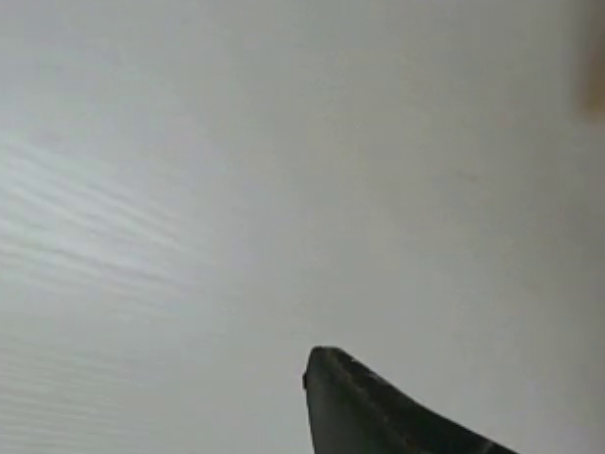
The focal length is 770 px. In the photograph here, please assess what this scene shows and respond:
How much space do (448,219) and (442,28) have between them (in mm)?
87

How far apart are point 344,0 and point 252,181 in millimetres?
88

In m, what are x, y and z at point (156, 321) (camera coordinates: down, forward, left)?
(0.034, 0.269, 0.052)

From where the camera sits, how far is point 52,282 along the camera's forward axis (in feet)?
0.79

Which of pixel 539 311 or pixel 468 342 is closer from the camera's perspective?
pixel 468 342

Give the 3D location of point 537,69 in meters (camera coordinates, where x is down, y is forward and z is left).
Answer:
(-0.079, 0.417, -0.117)

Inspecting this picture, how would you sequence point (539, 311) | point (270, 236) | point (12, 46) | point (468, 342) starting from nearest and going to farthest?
point (12, 46) → point (270, 236) → point (468, 342) → point (539, 311)

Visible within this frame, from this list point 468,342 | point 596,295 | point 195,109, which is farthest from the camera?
point 596,295

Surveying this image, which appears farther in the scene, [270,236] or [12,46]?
[270,236]

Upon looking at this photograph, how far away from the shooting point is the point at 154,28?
267 mm

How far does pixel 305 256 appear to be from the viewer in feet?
1.03

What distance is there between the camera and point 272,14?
30.1 centimetres

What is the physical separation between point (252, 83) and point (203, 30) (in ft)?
0.09

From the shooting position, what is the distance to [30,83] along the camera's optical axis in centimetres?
23.6

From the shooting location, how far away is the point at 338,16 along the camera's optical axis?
32.5cm

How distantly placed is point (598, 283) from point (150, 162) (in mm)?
300

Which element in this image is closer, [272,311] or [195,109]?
[195,109]

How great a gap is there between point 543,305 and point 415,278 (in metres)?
0.10

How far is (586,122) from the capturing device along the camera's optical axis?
0.45 meters

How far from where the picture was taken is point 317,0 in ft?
1.04

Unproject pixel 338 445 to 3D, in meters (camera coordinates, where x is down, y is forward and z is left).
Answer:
(0.037, 0.130, -0.006)

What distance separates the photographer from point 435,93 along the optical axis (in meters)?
0.37

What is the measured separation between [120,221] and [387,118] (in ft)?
0.45
